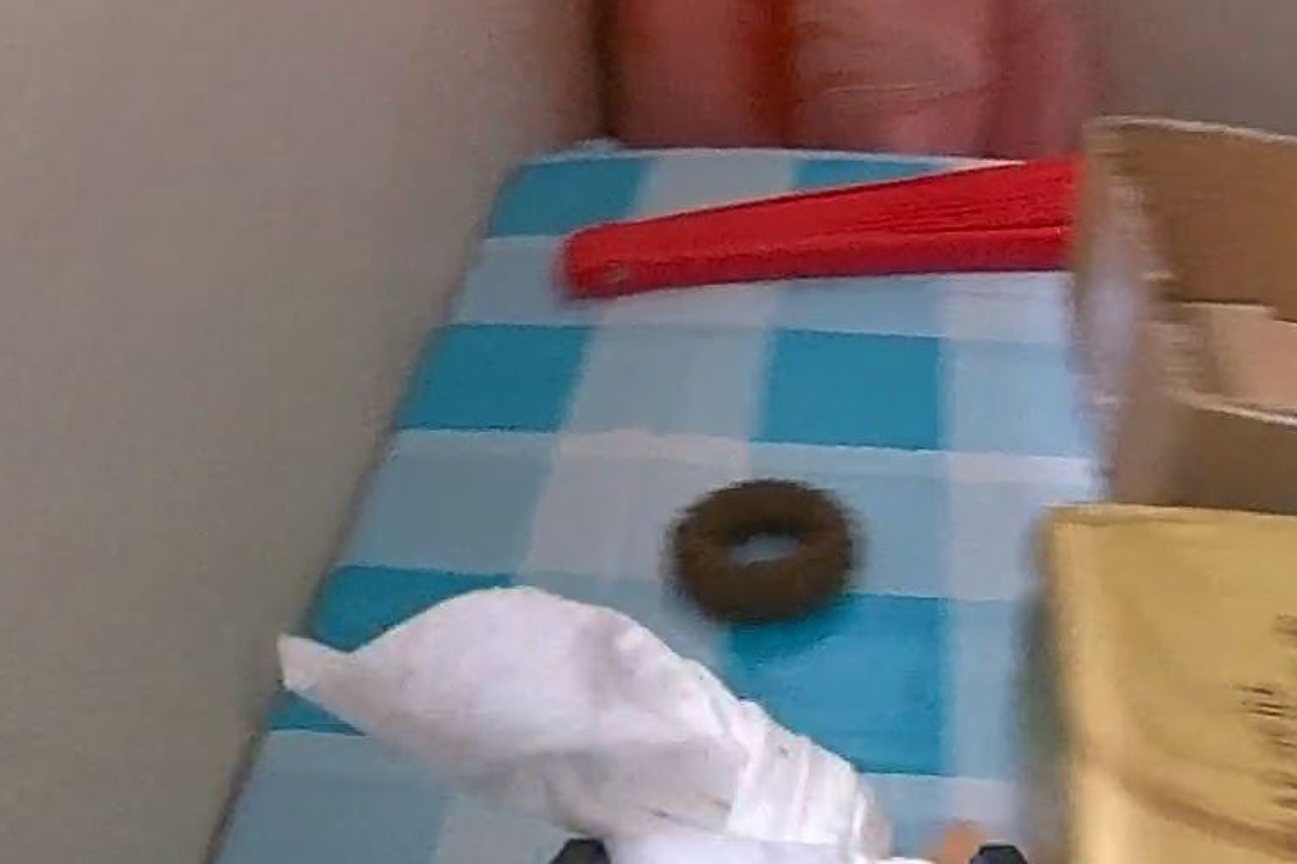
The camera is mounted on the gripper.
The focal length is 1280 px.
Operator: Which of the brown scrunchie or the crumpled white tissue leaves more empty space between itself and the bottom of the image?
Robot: the brown scrunchie
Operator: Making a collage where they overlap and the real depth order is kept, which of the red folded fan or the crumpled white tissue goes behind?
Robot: the red folded fan
